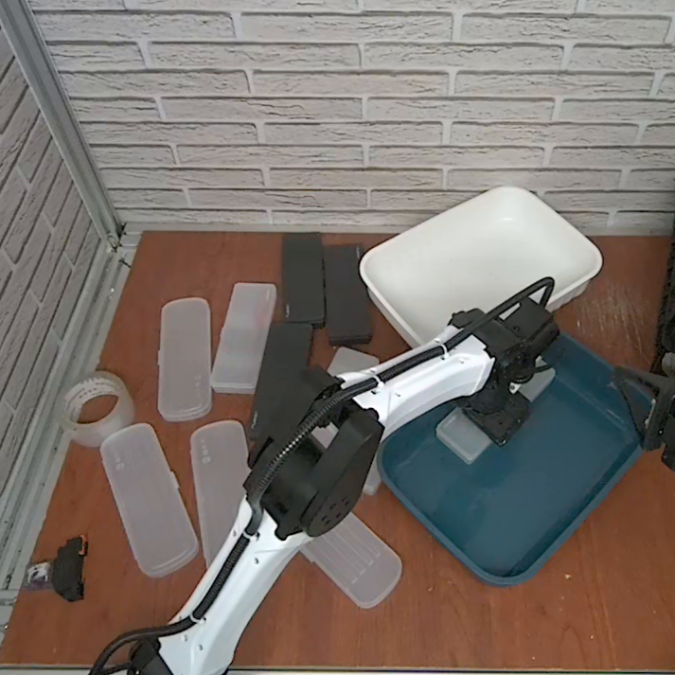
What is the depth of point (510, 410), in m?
0.894
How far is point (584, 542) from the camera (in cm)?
88.5
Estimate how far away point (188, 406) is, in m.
0.993
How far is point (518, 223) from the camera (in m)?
1.183
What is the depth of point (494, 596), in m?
0.845
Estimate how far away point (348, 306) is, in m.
1.098
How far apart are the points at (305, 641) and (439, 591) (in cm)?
17.1
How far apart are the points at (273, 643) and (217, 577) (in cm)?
25.0
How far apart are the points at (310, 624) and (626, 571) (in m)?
0.398
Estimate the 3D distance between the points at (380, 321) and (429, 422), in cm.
20.0
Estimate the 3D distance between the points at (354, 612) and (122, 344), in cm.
55.6
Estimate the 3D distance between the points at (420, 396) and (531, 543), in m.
0.351
